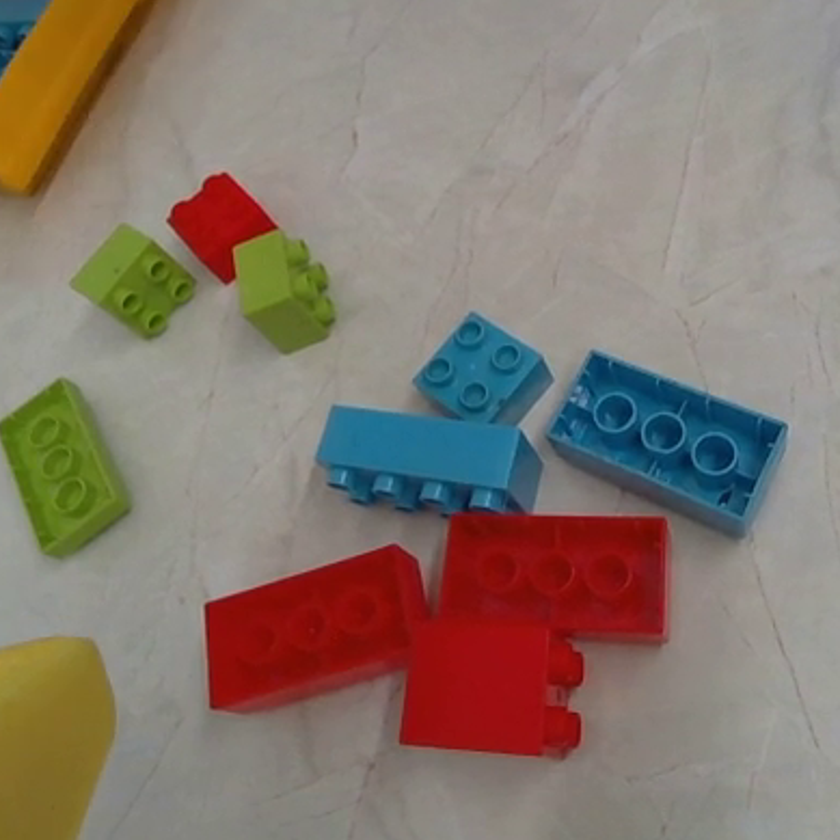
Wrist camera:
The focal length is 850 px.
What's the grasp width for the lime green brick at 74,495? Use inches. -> Just about 1.4in.
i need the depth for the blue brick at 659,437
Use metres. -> It's roughly 0.255m from the lens.
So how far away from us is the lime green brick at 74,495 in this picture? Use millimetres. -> It's about 305mm away.
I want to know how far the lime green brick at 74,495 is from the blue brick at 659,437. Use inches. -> Around 8.3in.
